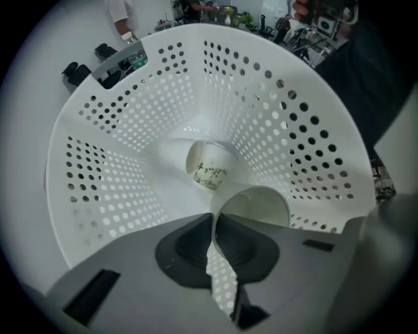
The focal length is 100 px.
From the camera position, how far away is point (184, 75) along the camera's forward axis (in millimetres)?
160
